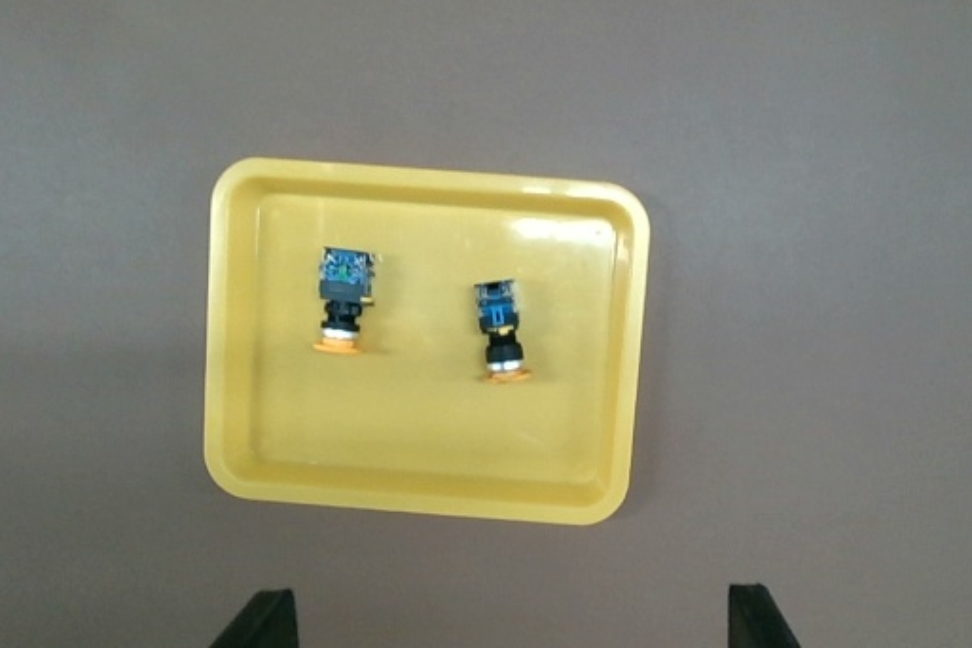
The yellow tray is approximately 33.0 cm in width.
